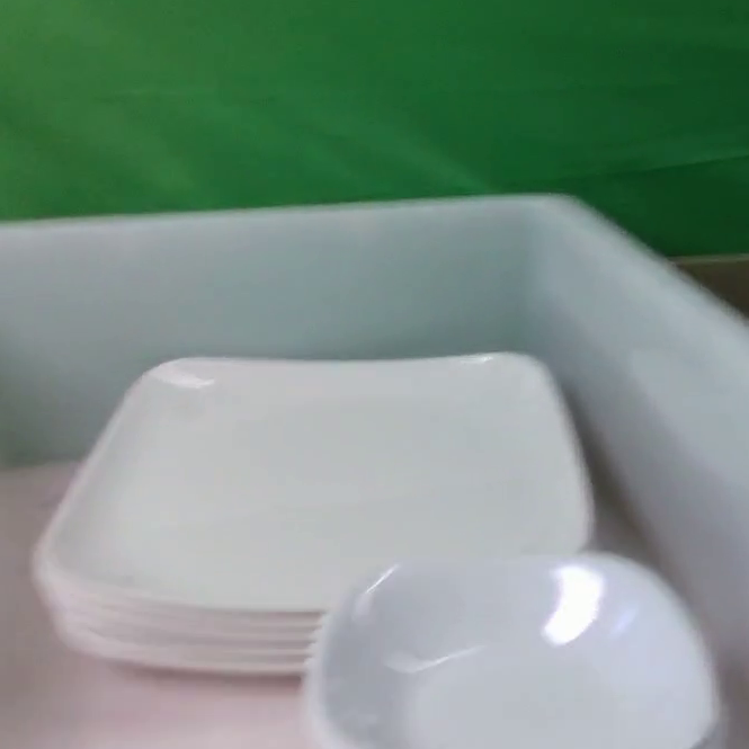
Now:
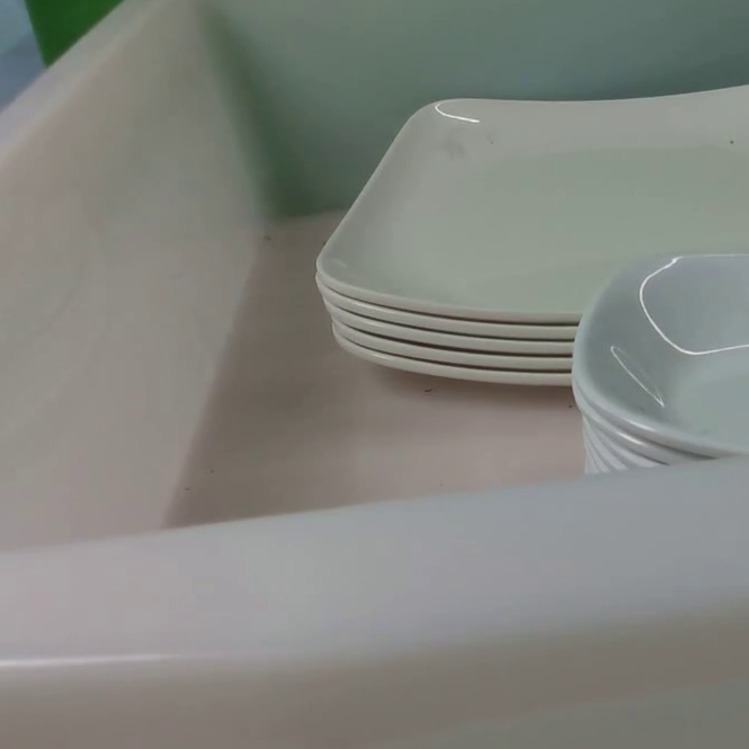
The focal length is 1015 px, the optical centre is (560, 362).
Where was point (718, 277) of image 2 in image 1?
[446, 584]
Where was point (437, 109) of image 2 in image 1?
[170, 369]
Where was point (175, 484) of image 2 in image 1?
out of view
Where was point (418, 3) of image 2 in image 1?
[156, 267]
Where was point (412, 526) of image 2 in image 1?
out of view
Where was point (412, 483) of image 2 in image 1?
out of view
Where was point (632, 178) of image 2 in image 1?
[368, 442]
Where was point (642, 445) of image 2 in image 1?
out of view
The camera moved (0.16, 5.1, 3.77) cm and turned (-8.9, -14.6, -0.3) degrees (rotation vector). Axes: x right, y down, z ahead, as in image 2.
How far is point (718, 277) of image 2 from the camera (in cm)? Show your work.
Match in image 1: (446, 584)
Lens distortion: small
Without the rotation = (446, 584) rotated by (8.9, 14.6, 0.3) degrees = (706, 423)
Disparity in y = 423 - 277 = 146 px
Pixels from centre = 423 - 362 = 61 px
Depth = (focal length * move down - pixels from centre * move ahead) / disparity = (1015 * 5.1 - 61 * 3.77) / 146 = (5176.5 - 229.97) / 146 = 4946.53 / 146 = 33.9 cm
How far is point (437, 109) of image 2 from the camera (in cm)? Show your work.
Match in image 1: (170, 369)
Lens distortion: small
Without the rotation = (170, 369) rotated by (8.9, 14.6, 0.3) degrees = (444, 213)
Disparity in y = 213 - 109 = 104 px
Pixels from centre = 213 - 362 = -149 px
Depth = (focal length * move down - pixels from centre * move ahead) / disparity = (1015 * 5.1 - (-149) * 3.77) / 104 = (5176.5 - (-561.73)) / 104 = 5738.23 / 104 = 55.2 cm
